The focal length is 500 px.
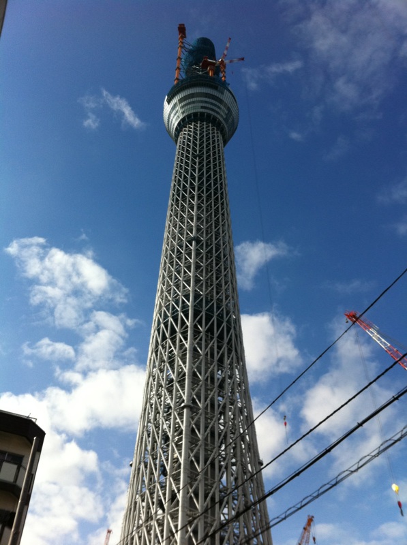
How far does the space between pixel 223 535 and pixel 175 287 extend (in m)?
23.2

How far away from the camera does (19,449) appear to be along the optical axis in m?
24.2

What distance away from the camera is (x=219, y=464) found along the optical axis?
37188 mm

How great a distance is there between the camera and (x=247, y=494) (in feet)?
121

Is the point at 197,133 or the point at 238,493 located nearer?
the point at 238,493

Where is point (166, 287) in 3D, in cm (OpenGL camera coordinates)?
(-375, -156, -5112)

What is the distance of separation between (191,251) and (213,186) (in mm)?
12050

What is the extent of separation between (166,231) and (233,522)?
32.6 m

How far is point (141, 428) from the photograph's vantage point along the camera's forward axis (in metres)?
42.2

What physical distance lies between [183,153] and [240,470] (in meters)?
42.1

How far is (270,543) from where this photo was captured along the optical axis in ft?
120

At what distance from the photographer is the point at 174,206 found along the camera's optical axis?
195 feet

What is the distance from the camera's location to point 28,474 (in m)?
16.3

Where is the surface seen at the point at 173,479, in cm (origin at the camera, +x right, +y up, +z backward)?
(-213, -1477, -3572)

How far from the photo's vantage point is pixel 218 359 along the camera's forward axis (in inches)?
1736

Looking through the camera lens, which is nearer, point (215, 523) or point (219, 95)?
point (215, 523)

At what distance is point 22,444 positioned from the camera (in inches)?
958

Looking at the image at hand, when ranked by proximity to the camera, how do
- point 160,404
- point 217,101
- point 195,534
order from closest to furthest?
point 195,534 < point 160,404 < point 217,101

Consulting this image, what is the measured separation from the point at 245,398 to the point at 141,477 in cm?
1072

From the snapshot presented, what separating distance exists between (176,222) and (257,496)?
101 feet

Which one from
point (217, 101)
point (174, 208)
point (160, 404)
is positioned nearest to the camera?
point (160, 404)

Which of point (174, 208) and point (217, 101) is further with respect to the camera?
point (217, 101)

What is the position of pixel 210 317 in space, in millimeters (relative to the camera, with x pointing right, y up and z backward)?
(632, -4141, -46562)
